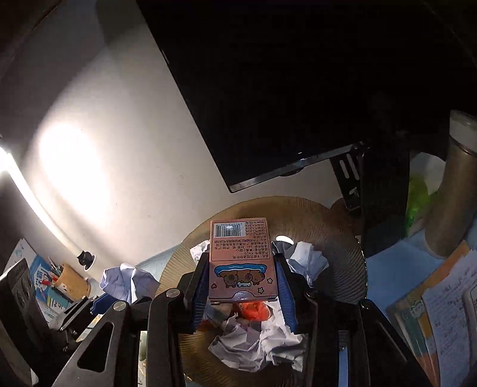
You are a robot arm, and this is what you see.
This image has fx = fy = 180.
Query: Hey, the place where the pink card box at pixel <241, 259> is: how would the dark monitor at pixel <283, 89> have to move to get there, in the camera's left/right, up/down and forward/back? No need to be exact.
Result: Left 3 centimeters, down 12 centimeters, back 0 centimeters.
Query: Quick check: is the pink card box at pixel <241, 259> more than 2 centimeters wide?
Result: Yep.
